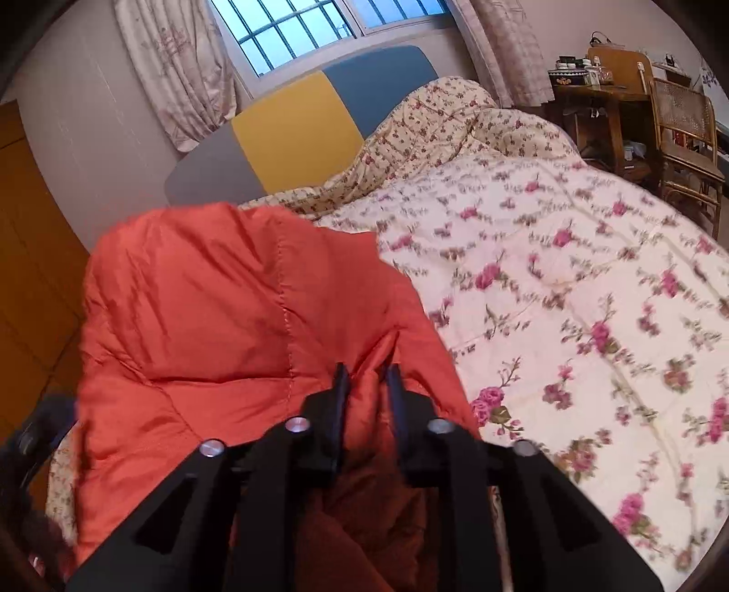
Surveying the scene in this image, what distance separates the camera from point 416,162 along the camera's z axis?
82.8cm

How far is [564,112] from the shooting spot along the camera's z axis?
0.876 metres

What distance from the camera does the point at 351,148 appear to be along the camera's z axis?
2.721 feet

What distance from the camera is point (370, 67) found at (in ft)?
2.385

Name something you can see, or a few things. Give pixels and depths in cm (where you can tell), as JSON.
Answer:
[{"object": "floral quilt", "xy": [569, 283], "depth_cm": 17.9}, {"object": "barred window", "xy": [310, 32]}, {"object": "orange padded jacket", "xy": [218, 310], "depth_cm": 12.9}]

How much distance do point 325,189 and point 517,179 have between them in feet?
2.004

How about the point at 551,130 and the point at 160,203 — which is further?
the point at 160,203

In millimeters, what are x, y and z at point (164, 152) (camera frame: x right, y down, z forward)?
(-956, -735, 942)

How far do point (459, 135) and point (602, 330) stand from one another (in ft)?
2.759

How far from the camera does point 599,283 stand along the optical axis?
6.41 inches

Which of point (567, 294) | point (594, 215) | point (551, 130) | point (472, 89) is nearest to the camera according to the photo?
point (567, 294)

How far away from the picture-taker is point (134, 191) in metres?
1.014

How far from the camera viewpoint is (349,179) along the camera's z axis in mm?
795

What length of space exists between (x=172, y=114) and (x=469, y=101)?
1.145m

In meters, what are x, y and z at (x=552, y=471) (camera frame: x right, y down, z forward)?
(0.050, 0.044, 0.053)

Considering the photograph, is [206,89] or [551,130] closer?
[551,130]

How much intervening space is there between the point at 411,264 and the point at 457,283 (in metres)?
0.060

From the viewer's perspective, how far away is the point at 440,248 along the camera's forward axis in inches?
10.87
